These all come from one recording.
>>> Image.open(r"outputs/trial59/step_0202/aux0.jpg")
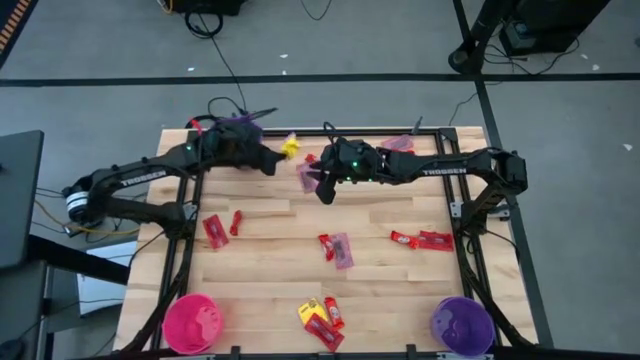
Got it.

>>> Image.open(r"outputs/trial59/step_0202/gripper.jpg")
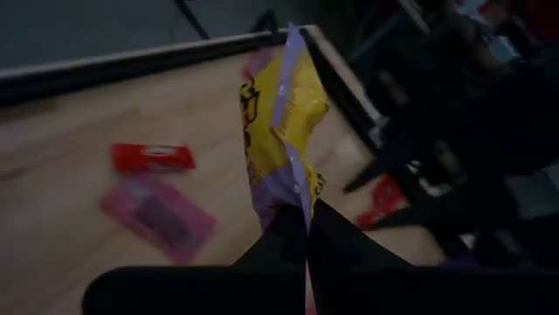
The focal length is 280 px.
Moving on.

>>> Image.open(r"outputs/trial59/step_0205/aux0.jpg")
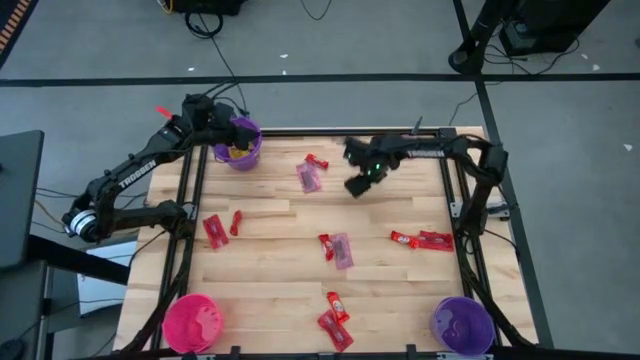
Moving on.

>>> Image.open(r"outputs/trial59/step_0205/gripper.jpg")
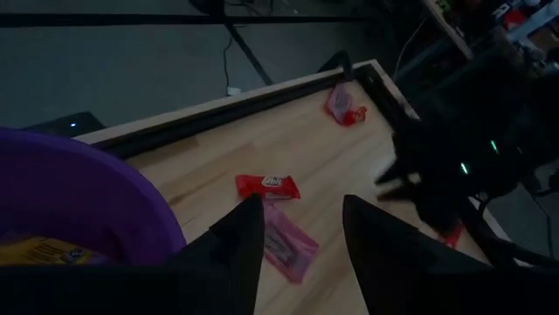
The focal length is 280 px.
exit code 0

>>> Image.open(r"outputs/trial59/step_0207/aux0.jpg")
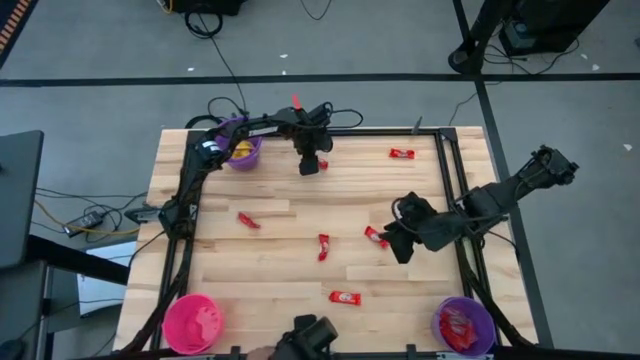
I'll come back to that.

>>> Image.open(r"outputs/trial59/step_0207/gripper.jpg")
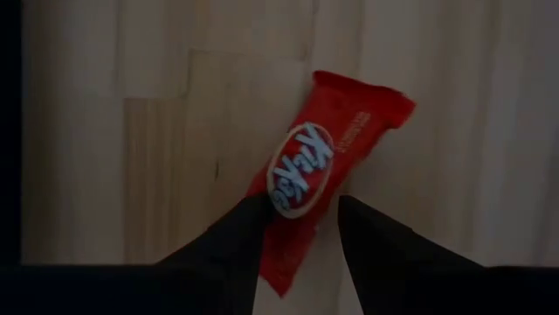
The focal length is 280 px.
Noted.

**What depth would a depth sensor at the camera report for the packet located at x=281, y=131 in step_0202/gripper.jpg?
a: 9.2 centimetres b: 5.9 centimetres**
a

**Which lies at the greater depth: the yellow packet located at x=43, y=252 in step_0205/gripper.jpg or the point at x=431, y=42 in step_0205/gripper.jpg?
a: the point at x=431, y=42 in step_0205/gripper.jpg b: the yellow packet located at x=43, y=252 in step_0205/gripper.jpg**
a

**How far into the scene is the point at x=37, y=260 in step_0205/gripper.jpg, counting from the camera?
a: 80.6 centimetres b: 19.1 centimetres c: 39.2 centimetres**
b

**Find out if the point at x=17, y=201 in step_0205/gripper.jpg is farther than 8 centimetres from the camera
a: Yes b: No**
a

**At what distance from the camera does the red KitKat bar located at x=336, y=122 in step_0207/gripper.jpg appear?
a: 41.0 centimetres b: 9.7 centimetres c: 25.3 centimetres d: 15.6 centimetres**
b

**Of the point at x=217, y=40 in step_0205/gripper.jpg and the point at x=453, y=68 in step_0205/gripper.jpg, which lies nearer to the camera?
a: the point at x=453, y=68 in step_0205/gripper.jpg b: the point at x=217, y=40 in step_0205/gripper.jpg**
b

